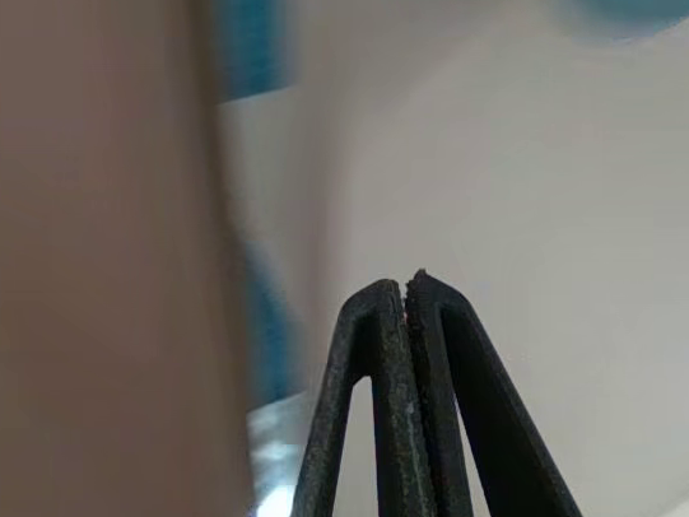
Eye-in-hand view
Q1. What's the depth of the spot at [543, 134] in this frame?
A1. About 49.0cm

Q2. Could you estimate how far the spot at [189, 99] is from the camera?
A2. About 47.4cm

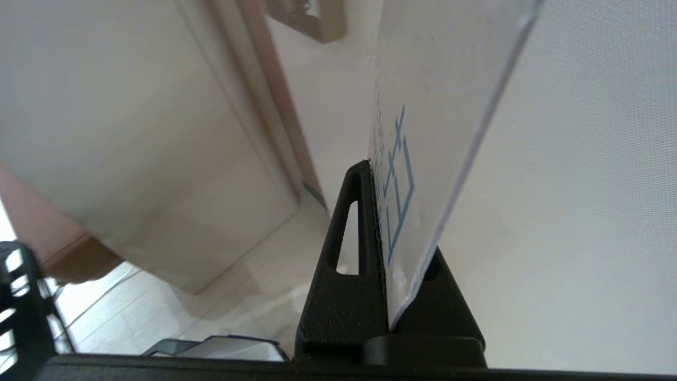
Q3. What's the depth of the spot at [220, 142] in this frame?
A3. About 76.7cm

Q4. Could you estimate how far the spot at [309, 195] is from the camera?
A4. About 125.2cm

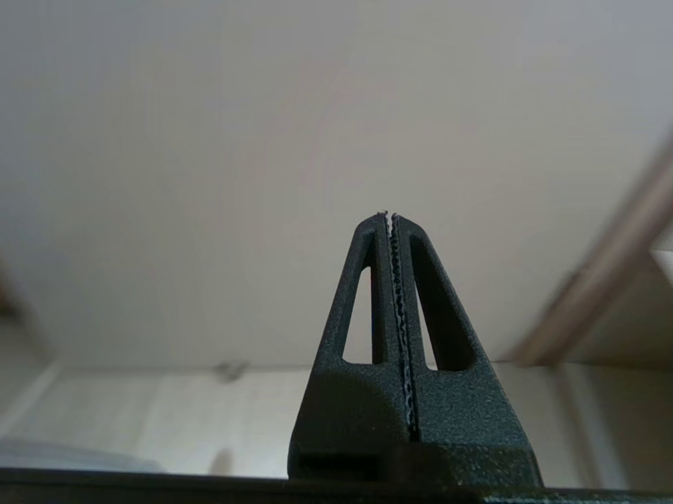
Q5. What's the depth of the spot at [198, 197] in this frame?
A5. About 55.5cm

Q6. Could you estimate how far the spot at [440, 177] is from the camera?
A6. About 55.7cm

